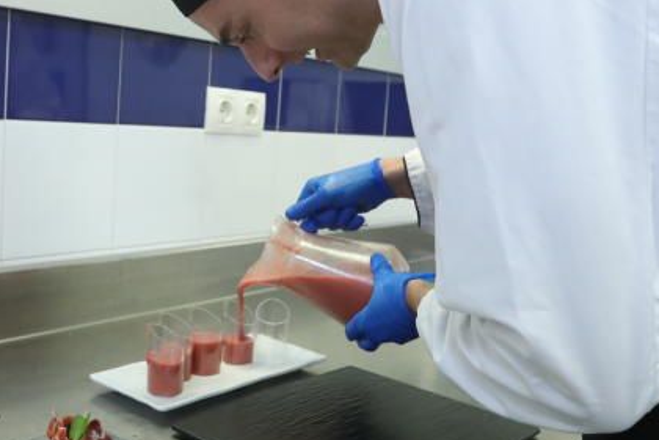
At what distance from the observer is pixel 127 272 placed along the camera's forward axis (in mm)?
1306

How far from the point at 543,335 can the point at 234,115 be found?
105 cm

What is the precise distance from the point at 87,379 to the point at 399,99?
4.31 ft

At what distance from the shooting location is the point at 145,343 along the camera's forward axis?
4.04 feet

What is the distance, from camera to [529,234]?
1.82 ft

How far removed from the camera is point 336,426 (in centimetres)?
97

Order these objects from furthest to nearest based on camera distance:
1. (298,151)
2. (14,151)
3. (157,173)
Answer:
(298,151) > (157,173) > (14,151)

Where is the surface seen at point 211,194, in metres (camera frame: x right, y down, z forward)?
(-0.24, -0.05, 1.49)

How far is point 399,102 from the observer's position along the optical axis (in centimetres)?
211

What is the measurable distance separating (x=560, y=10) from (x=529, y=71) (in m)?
0.05

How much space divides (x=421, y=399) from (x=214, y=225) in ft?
1.95

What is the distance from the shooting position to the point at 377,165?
1.25 metres

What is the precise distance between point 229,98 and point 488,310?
3.34 feet

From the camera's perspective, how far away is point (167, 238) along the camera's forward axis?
1.41 m

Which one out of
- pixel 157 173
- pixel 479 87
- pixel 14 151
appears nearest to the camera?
pixel 479 87

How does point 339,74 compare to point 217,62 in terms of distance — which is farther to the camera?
point 339,74

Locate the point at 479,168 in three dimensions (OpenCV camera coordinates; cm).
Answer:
(10, -4, 56)

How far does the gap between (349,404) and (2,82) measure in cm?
70

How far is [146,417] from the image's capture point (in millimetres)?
952

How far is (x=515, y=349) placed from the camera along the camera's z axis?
0.60 meters

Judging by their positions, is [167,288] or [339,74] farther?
[339,74]

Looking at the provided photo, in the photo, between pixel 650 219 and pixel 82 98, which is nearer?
pixel 650 219

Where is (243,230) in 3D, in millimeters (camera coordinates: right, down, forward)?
(-187, 21, 1586)
